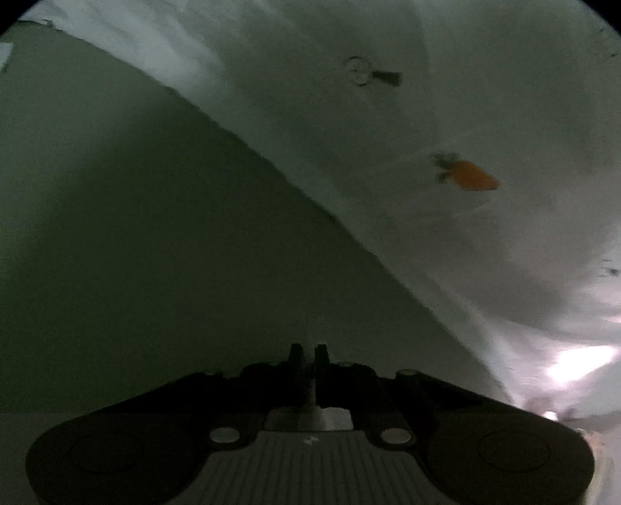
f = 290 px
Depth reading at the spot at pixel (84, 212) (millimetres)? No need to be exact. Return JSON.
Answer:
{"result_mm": 140}
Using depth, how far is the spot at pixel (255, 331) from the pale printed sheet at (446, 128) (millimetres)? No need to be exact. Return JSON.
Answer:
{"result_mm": 258}
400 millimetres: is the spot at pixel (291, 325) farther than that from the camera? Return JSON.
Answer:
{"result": false}
